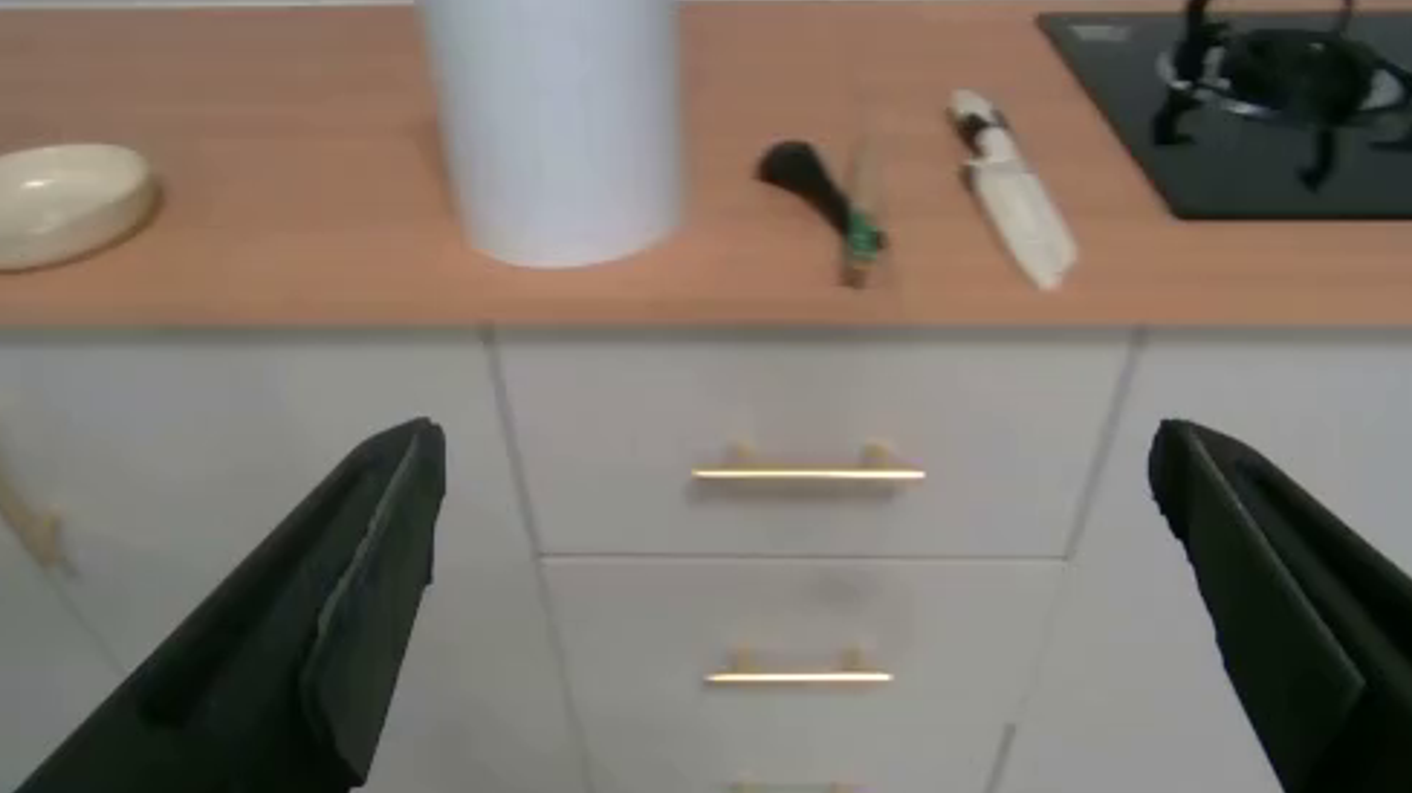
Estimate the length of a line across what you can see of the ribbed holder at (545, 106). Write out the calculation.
Actual size ≈ 12.2 cm
Opposite edges: (440, 110), (674, 102)
Size in pixels = √((674 - 440)² + (110 - 102)²) = 234 px
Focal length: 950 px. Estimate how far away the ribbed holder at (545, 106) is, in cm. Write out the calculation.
Depth = focal length × actual size / size in pixels = 950 × 12.2 / 234 = 49.5 cm
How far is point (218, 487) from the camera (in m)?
0.633
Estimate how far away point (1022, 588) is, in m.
0.687
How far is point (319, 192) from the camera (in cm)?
59.5
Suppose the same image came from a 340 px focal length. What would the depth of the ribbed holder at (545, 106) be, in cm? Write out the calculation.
Depth = focal length × actual size / size in pixels = 340 × 12.2 / 234 = 17.7 cm
